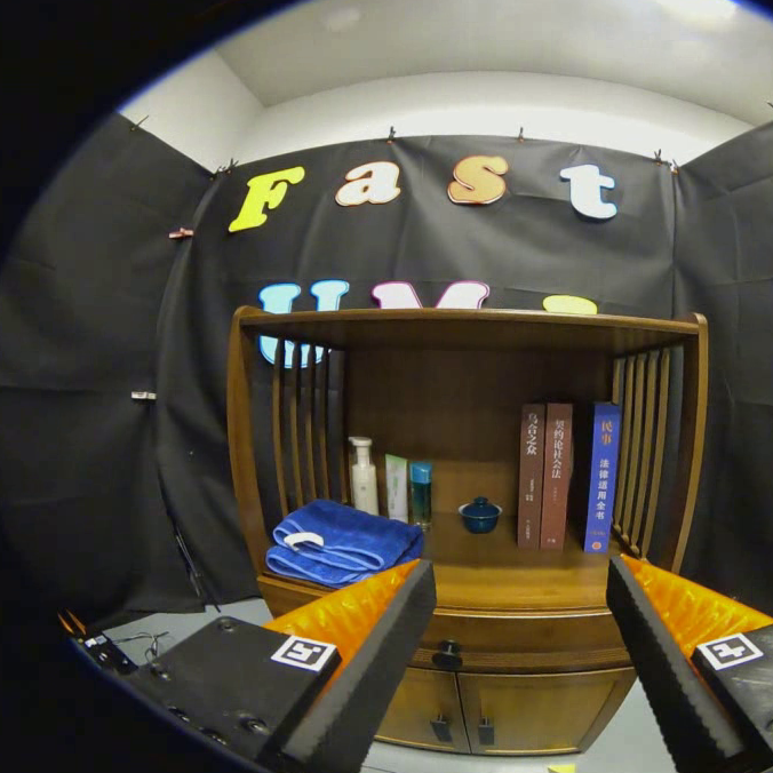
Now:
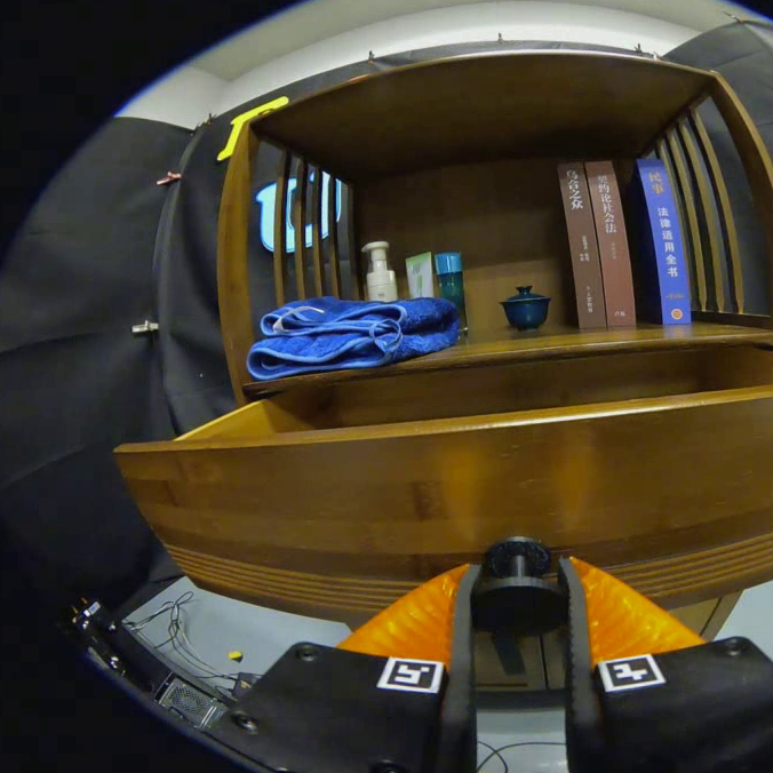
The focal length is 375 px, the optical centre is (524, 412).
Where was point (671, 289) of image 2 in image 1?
[595, 528]
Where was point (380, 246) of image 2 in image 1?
[365, 444]
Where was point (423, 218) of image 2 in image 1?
[404, 401]
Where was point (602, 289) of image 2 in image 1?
[539, 522]
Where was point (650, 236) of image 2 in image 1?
[588, 482]
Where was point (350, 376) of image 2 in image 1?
hidden
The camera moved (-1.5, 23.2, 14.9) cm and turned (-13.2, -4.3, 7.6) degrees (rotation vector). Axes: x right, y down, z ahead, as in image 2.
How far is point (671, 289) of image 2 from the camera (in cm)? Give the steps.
Match in image 1: (595, 528)
Lens distortion: too large to triangulate
Estimated depth ≈ 42.1 cm
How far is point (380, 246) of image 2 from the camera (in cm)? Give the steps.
Match in image 1: (365, 444)
Lens distortion: too large to triangulate
Estimated depth ≈ 46.9 cm
